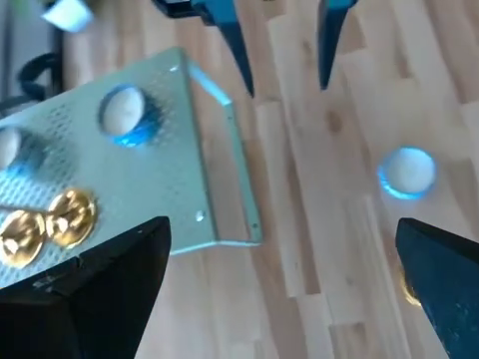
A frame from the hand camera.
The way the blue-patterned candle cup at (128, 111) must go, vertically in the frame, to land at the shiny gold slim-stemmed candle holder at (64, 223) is down.
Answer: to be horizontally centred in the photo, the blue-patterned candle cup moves right.
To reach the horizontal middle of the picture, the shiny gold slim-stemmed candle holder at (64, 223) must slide right.
